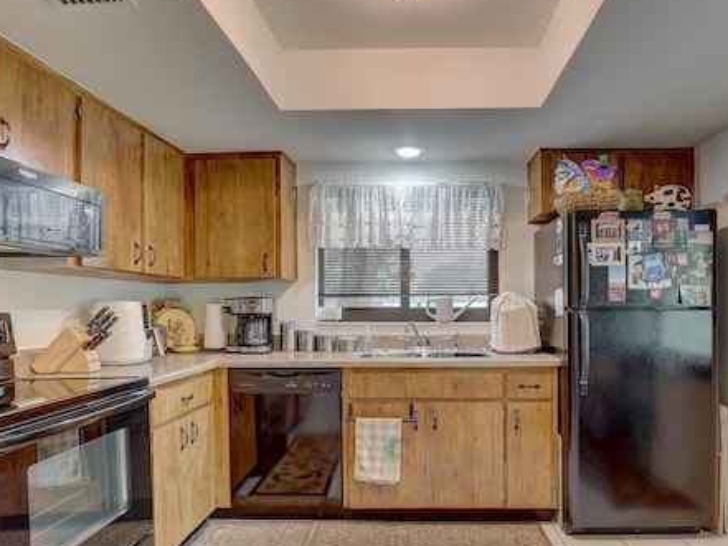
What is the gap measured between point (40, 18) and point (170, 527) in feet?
6.65

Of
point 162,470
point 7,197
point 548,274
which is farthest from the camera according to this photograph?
point 548,274

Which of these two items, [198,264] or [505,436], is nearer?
[505,436]

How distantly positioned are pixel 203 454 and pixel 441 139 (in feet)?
6.89

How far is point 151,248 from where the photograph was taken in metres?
2.75

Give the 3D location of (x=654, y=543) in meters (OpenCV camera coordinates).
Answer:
(1.44, 1.34, 2.27)

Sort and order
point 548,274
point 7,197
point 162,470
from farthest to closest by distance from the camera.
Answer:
point 548,274
point 162,470
point 7,197

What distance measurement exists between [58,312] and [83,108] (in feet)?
3.23

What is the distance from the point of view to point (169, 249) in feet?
9.64

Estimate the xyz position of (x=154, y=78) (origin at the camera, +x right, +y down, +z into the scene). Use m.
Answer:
(-0.83, -0.78, 2.12)

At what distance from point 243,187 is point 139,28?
1.40 m

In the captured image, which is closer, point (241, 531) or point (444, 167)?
point (241, 531)

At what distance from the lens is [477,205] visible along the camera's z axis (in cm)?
322

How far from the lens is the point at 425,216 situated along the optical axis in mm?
3253

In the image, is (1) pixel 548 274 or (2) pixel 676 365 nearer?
(2) pixel 676 365

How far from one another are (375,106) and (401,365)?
130cm

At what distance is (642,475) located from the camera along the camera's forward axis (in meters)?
2.33

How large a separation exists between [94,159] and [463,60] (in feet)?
5.64

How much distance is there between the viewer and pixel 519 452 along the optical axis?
253 centimetres

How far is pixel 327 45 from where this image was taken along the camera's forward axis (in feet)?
7.72

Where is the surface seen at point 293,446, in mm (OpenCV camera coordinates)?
(-376, 940, 2664)

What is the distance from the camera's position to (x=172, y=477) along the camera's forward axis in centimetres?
227

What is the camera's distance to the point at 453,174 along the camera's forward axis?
329 cm
